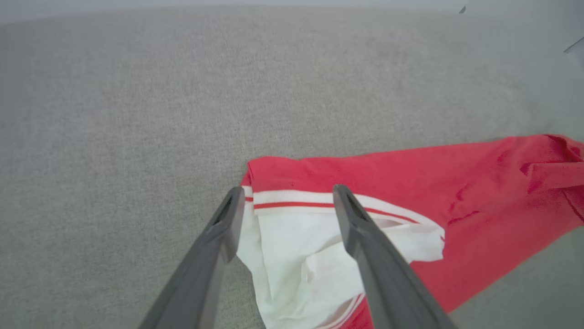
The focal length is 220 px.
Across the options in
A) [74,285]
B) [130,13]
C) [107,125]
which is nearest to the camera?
[74,285]

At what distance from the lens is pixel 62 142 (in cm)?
19.0

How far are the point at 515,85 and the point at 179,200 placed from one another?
53.0 cm

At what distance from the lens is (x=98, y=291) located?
152 millimetres

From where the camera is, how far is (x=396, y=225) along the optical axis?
0.178 meters

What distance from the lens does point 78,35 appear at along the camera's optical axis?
24.4cm

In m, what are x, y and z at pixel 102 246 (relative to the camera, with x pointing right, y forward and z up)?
(-0.142, 0.164, -0.068)

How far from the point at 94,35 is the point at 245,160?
23.4 cm

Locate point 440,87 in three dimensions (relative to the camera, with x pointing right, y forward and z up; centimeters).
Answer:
(20.8, 30.9, 9.5)

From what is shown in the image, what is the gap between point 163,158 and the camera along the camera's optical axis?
19.8cm

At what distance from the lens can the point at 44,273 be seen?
0.492ft

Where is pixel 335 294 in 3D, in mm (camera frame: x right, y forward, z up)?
(31, 155, -96)

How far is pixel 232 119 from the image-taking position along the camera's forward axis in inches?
8.86

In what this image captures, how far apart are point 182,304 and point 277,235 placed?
11.7cm

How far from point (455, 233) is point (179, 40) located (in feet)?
1.177

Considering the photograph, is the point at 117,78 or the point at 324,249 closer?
the point at 324,249

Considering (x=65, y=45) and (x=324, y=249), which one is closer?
(x=324, y=249)

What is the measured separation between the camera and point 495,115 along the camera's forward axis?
0.312 metres

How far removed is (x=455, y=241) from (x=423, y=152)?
9.1 centimetres

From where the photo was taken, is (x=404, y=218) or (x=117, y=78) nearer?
(x=404, y=218)

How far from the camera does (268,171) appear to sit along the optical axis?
7.57 inches

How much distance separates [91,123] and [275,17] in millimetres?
254

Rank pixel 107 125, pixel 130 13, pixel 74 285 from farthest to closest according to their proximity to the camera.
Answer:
pixel 130 13
pixel 107 125
pixel 74 285
